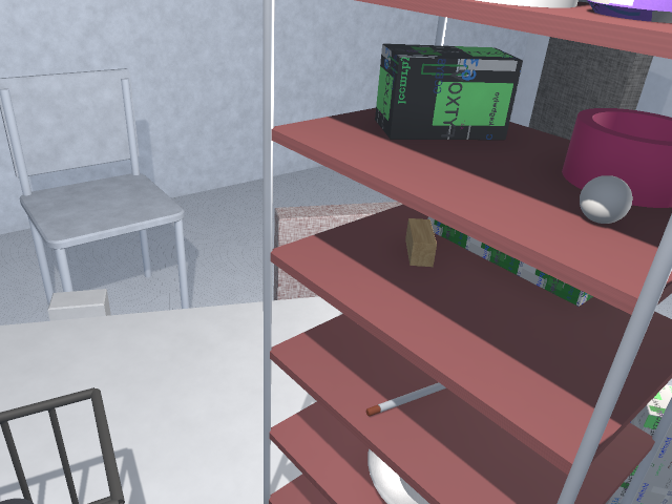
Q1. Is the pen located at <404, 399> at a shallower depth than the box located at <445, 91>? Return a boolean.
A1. false

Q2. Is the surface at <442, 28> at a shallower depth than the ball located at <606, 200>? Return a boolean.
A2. false

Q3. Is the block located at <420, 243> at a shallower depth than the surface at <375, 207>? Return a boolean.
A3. true

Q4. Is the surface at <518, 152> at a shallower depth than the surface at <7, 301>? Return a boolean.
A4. true

